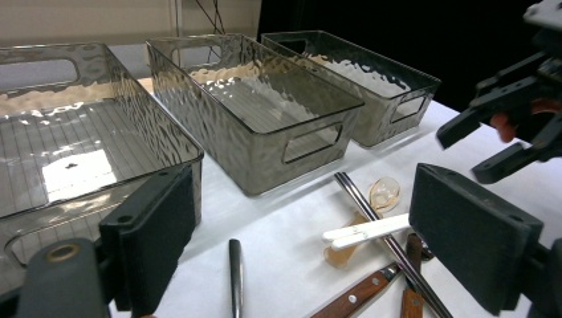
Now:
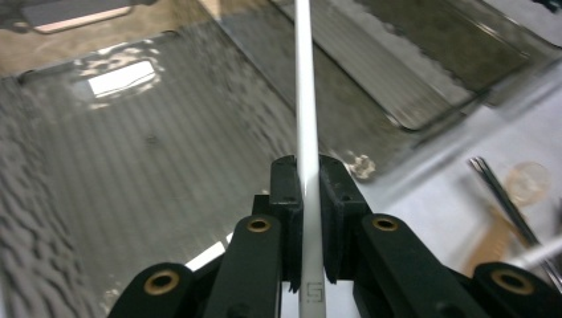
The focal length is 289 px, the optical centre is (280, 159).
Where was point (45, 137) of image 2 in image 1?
out of view
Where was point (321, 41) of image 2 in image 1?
[234, 107]
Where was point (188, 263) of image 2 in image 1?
hidden
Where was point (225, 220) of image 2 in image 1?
hidden
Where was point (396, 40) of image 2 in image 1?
[290, 104]
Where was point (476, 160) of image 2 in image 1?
[339, 174]
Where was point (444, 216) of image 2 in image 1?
[317, 218]
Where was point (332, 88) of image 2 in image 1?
[218, 119]
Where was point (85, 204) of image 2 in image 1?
out of view
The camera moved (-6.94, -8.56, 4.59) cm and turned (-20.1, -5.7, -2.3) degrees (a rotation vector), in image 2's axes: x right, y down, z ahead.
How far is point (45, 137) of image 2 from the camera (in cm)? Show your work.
Match in image 1: out of view, so can't triangulate
Depth ≈ 22.8 cm
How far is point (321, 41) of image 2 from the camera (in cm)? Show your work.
Match in image 1: (234, 107)
Lens distortion: small
Corrected for the turn = (234, 107) rotated by (20.1, 5.7, 2.3) degrees = (264, -10)
Parallax in x = 264 − 321 = -57 px
Pixels from centre = 264 − 280 = -16 px
Depth = (focal length × move right − pixels from centre × move ahead) ÷ parallax = (289 × (-6.94) − (-16) × 4.59) ÷ (-57) = (-2005.66 − (-73.44)) ÷ (-57) = -1932.22 ÷ (-57) = 33.9 cm
